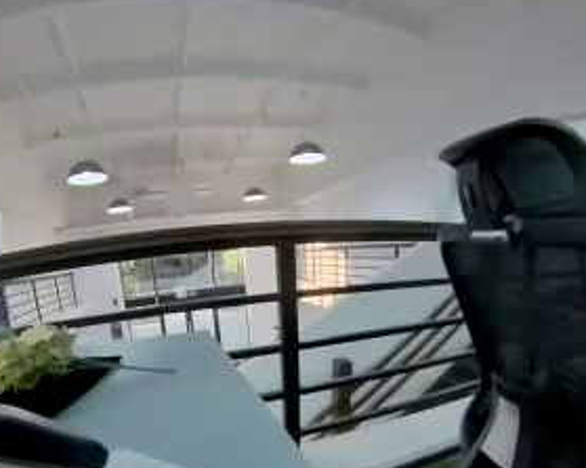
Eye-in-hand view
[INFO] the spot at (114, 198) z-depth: 587 cm
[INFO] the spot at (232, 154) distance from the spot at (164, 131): 142 cm
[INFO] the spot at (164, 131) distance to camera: 531 cm
